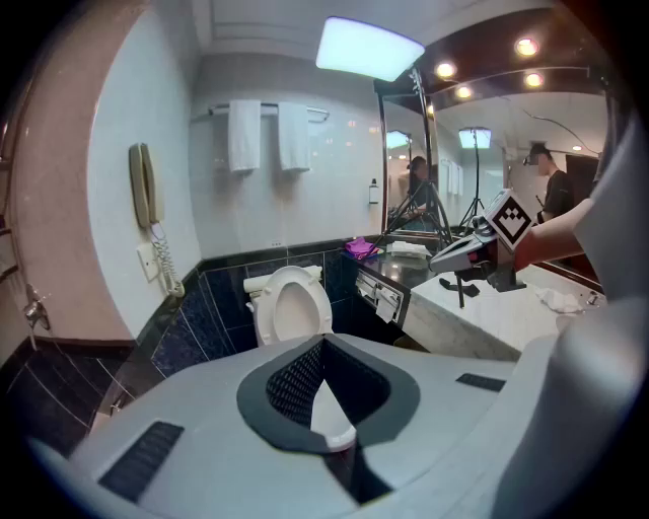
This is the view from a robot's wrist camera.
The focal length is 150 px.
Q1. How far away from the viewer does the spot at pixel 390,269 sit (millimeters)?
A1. about 728mm

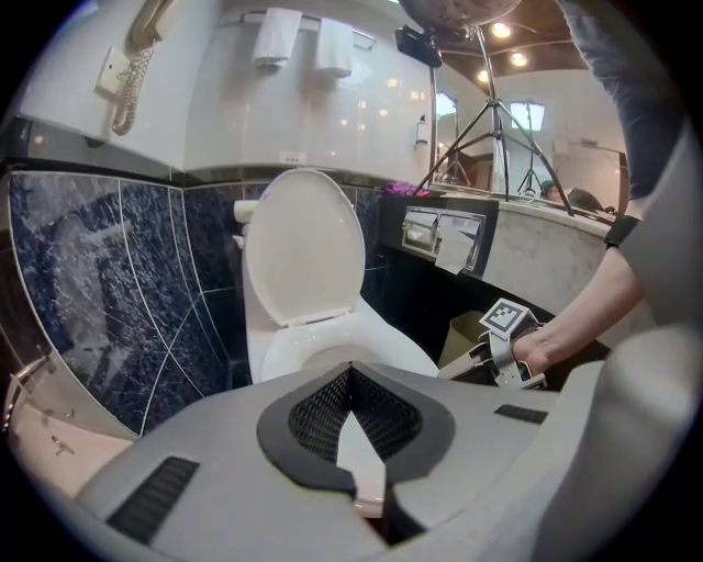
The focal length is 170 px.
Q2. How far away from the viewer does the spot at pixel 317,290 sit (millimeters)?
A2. about 497mm

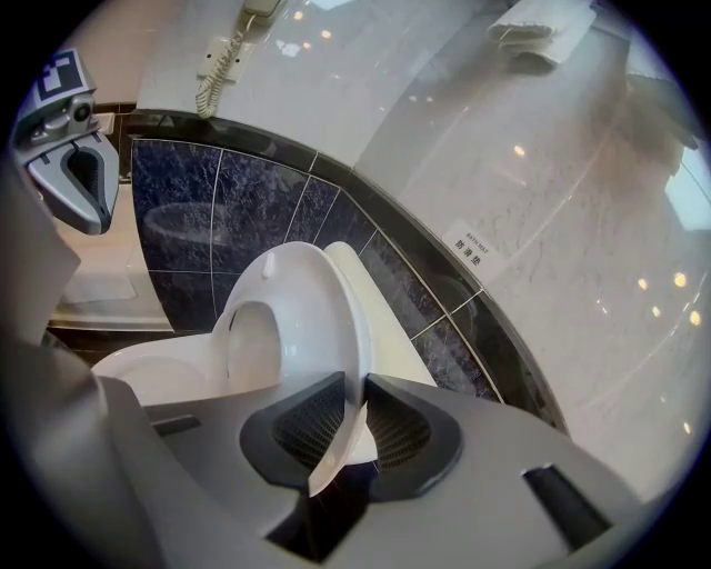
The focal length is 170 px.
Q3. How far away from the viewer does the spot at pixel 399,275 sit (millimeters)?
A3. about 315mm

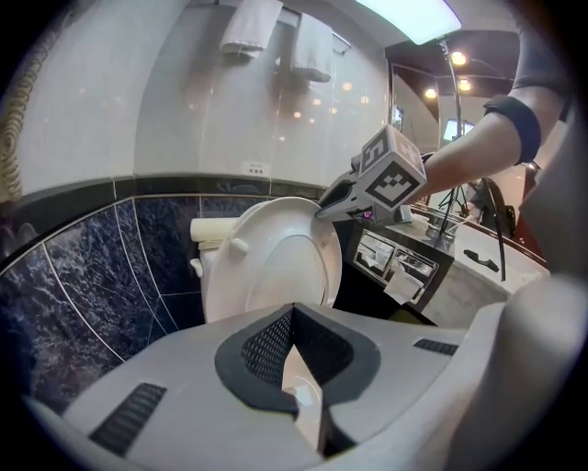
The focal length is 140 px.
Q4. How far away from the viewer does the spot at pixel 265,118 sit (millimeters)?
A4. about 383mm

